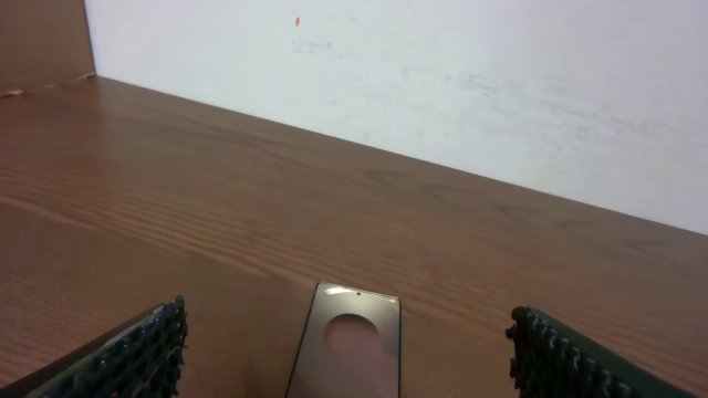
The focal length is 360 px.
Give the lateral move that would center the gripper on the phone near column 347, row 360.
Left 0.006 meters.
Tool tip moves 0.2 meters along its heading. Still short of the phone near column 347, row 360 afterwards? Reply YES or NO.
NO.
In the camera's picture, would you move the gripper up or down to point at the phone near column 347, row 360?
Down.
